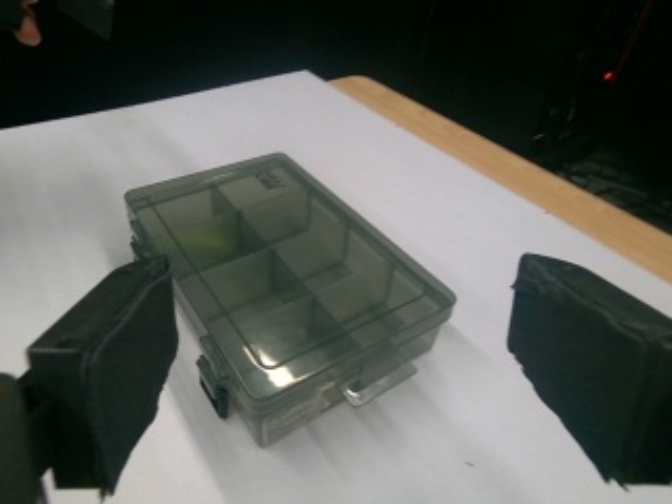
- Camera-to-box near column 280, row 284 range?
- About 0.299 m.
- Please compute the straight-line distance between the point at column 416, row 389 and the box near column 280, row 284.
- About 0.106 m.
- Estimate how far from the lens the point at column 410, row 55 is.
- About 1.404 m.
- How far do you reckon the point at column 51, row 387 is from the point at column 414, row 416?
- About 0.228 m.
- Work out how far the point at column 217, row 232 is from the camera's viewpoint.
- About 0.320 m.
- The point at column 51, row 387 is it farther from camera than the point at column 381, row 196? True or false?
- False.
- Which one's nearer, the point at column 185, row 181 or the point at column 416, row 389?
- The point at column 416, row 389.
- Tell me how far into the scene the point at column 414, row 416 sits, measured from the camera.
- About 0.258 m.
